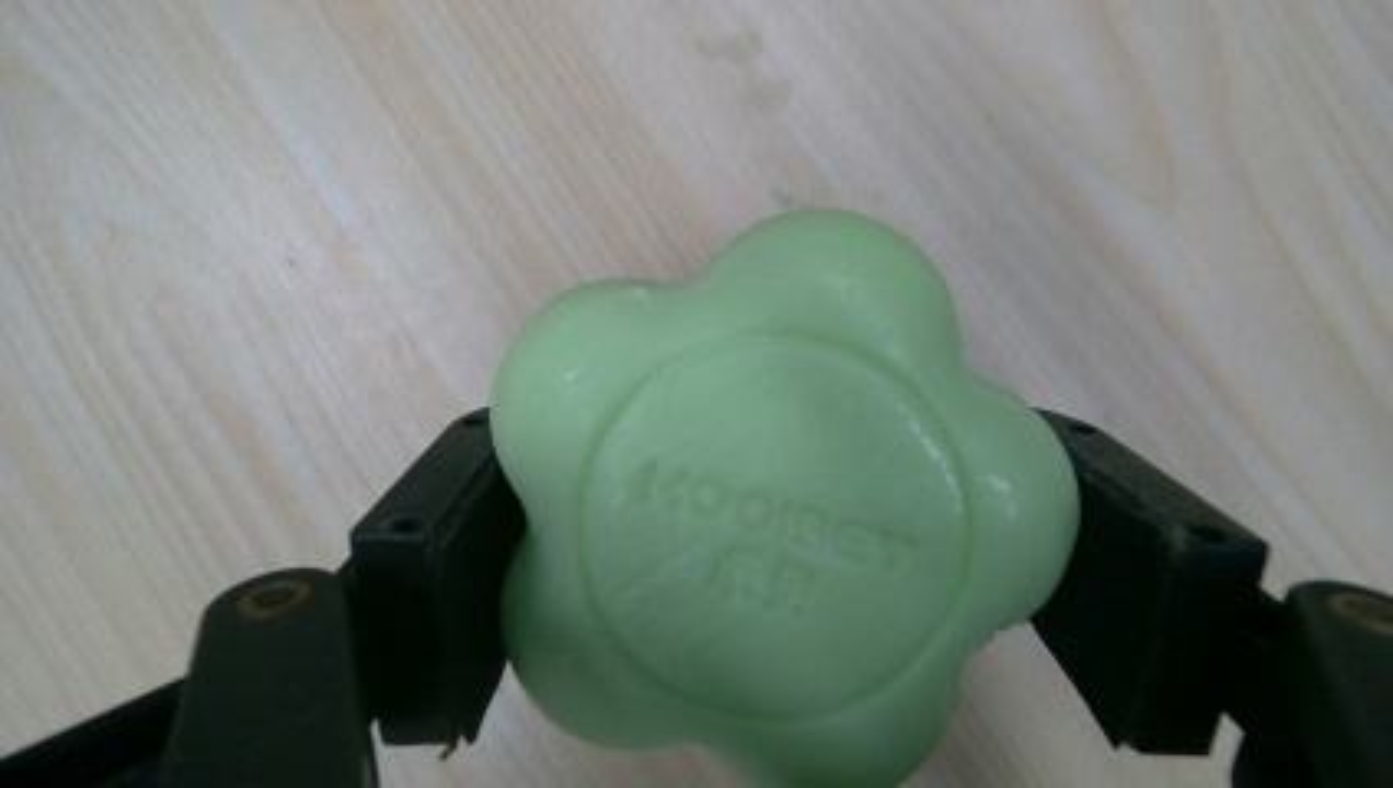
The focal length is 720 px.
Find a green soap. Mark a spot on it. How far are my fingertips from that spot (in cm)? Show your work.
Where the fingertips would meet: at (751, 435), depth ~ 11.2 cm
Green soap: at (799, 497), depth ~ 6.9 cm
Forward = object depth - fingertip depth = 6.9 - 11.2 = -4.3 cm
Right of the fingertips ~ 0.1 cm
Down from the fingertips ~ 0.3 cm
Straight-line distance = sqrt(forward**2 + right**2 + down**2) = sqrt((-4.3)**2 + 0.1**2 + 0.3**2) = 4.3 cm
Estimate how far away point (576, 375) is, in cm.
7.1
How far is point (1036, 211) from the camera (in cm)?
13.2
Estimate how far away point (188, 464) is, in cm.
13.2
